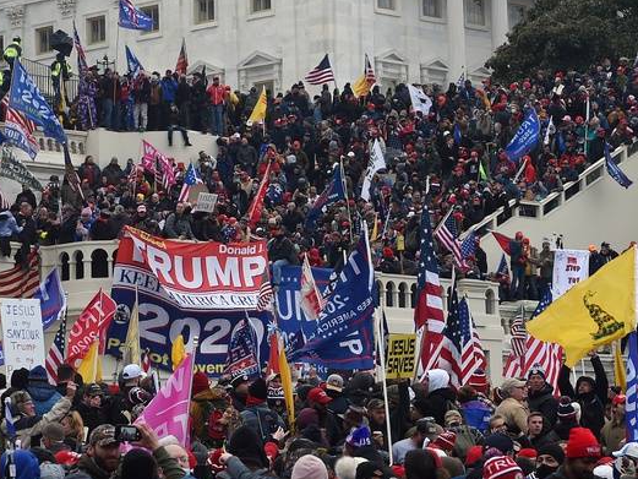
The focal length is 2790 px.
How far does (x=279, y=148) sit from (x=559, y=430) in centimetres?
3625

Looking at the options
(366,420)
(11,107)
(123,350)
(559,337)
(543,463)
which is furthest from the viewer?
(11,107)

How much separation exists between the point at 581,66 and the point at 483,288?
3153 cm

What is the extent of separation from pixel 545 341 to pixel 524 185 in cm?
2966

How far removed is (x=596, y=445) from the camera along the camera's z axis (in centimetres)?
1734

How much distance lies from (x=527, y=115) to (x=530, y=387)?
3301 cm

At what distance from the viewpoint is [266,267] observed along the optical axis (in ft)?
124

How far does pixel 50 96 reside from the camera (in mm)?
61455

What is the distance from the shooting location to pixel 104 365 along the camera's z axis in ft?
127

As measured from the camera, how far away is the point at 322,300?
38042 millimetres

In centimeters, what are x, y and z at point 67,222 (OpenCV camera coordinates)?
(-404, -28, 4490)

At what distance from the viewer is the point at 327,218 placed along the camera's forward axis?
4885 centimetres

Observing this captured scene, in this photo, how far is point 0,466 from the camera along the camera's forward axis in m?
17.6

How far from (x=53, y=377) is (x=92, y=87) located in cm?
2702

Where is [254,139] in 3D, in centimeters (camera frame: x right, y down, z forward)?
(-134, -207, 5760)

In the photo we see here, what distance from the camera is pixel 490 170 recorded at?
57.2m

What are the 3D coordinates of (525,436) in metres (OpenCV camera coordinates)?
(1.63, 1.55, 22.01)

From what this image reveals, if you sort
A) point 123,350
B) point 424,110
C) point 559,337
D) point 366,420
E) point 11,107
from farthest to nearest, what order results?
point 424,110 > point 11,107 > point 123,350 > point 559,337 > point 366,420

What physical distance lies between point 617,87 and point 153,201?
59.8 feet

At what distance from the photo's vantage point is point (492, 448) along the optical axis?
18665 millimetres

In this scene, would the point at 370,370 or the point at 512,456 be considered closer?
the point at 512,456

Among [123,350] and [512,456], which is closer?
[512,456]

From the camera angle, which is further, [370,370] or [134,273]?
[134,273]
